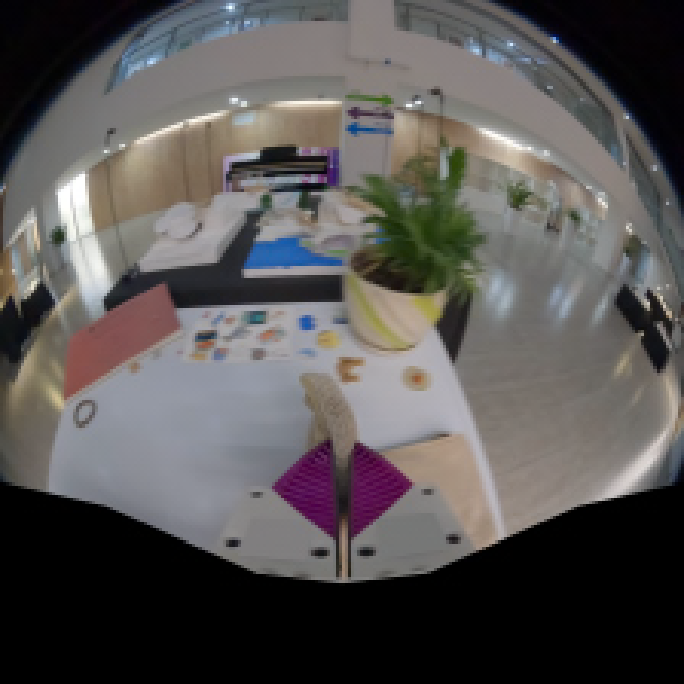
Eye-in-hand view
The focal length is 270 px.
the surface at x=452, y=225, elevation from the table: 0.246 m.
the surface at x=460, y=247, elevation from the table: 0.223 m.
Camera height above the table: 0.343 m.
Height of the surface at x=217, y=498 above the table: 0.000 m.
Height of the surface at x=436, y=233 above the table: 0.231 m.
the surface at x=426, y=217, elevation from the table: 0.248 m.
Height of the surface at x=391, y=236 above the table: 0.212 m.
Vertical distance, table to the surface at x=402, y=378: 0.000 m.
